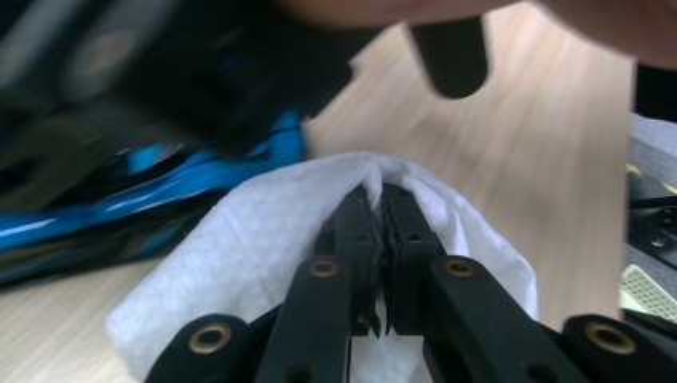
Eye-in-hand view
10 cm: is the white wipe @ (238, 264) farther than that from the camera?
a) Yes b) No
Answer:
b
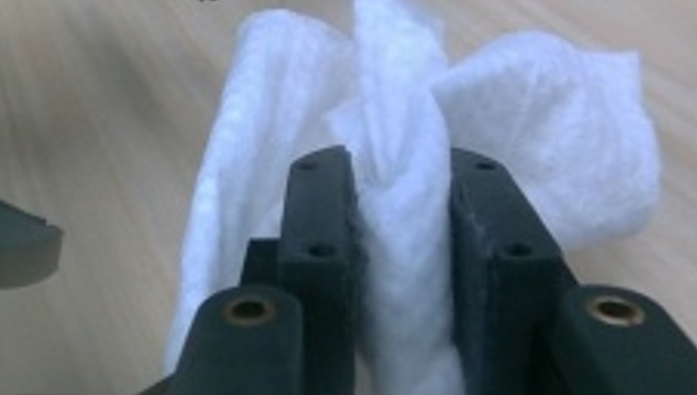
4.4 cm: is the wipe @ (405, 149) farther than that from the camera?
a) Yes b) No
Answer:
a
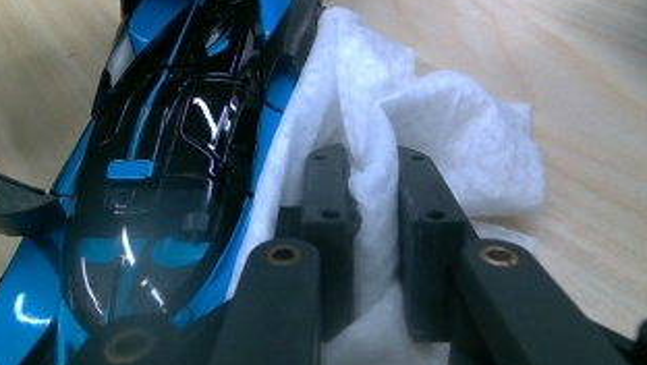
3.9 cm: is the white wipe @ (407, 139) farther than that from the camera?
a) No b) Yes
Answer:
b
